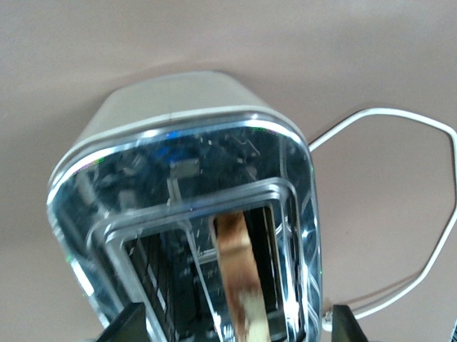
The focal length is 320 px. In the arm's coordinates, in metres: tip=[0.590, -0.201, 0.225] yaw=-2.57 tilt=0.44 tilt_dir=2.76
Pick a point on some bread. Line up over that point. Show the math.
Bread: pixel (241, 294)
Going straight down, the gripper lands at: (232, 276)
Error right in the picture: about 0.004 m
Error up in the picture: about -0.014 m
Picture right, in the arm's axes = (cos(yaw), sin(yaw)) = (cos(-2.57), sin(-2.57)) = (-0.841, -0.541)
Picture up, in the arm's axes = (-sin(yaw), cos(yaw)) = (0.541, -0.841)
Move = error right * picture right + error up * picture up = 0.004 * (-0.841, -0.541) + (-0.014) * (0.541, -0.841) = (-0.011, 0.010) m
Target = tip + move = (0.590, -0.201) + (-0.011, 0.010) = (0.579, -0.191) m
Distance to move = sqrt((-0.011)^2 + 0.010^2) = 0.015 m
Lined up already (within 0.02 m)? 0.015 < 0.02, so yes
